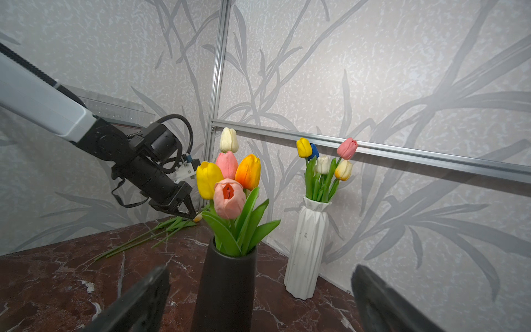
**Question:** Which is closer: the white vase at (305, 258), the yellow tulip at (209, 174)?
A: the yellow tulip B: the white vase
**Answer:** A

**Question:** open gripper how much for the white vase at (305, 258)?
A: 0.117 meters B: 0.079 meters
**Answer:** B

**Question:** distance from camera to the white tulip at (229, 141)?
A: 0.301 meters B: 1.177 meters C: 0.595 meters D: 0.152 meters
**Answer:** A

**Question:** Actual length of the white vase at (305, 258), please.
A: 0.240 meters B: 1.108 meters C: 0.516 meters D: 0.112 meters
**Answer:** A

